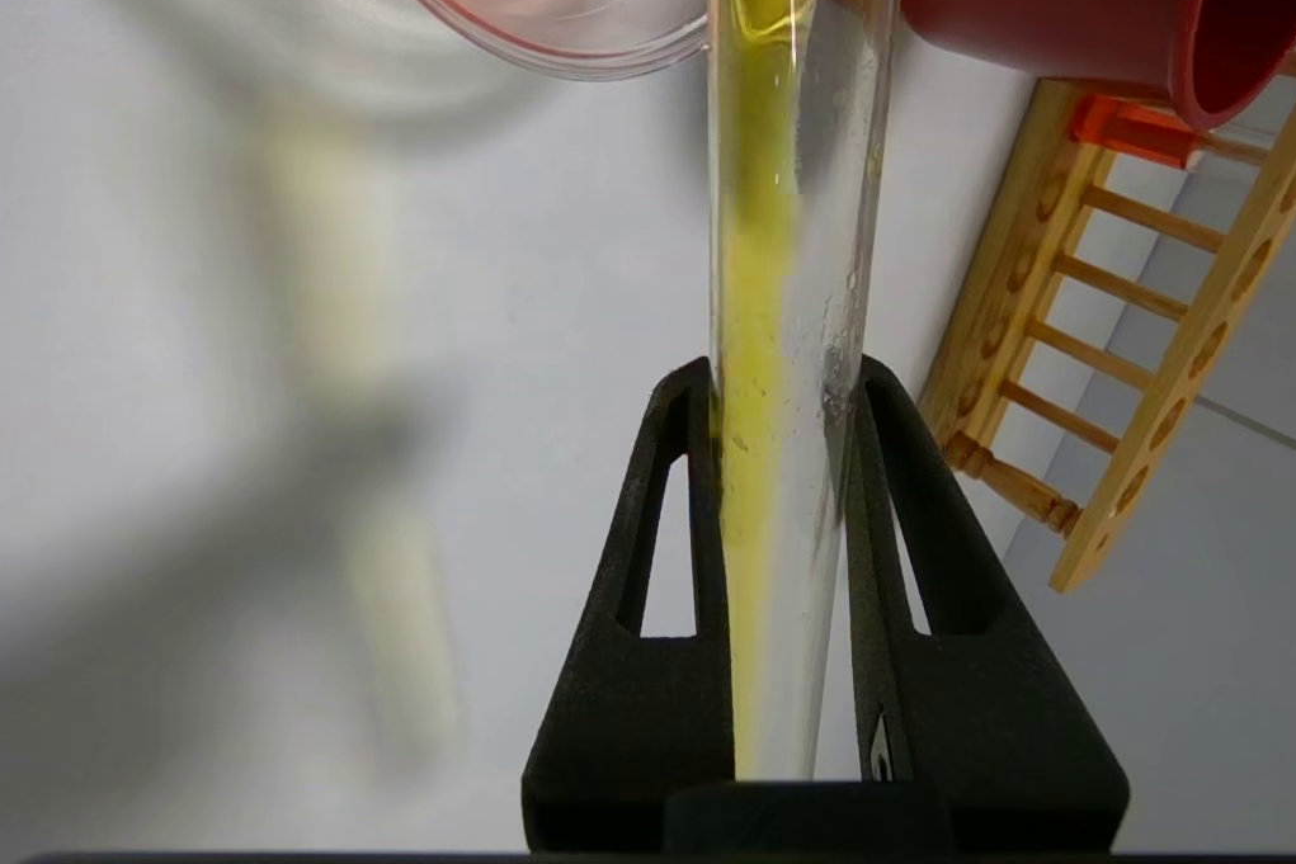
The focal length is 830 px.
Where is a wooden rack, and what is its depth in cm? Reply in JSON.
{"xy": [1052, 189], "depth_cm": 31.0}
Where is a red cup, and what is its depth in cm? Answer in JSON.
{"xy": [1154, 24], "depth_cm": 13.6}
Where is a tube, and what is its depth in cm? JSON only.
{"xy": [793, 259], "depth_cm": 14.6}
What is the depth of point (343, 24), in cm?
13.0
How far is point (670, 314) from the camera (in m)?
0.22
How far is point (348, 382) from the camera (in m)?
0.16
